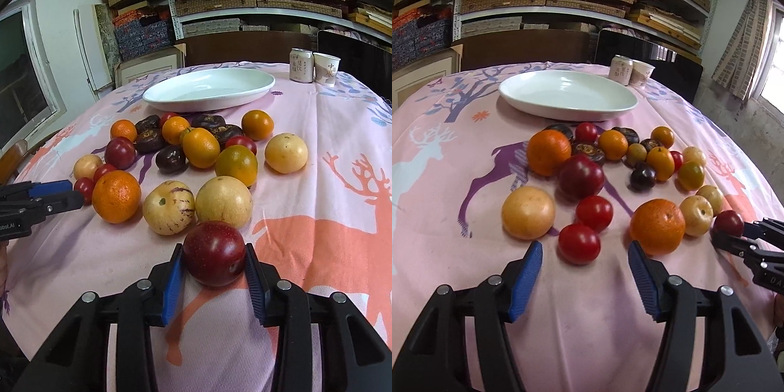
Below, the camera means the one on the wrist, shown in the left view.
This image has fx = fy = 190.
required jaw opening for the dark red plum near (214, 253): 0.034 meters.
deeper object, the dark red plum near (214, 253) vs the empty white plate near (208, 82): The empty white plate.
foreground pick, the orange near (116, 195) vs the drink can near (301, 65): The orange.
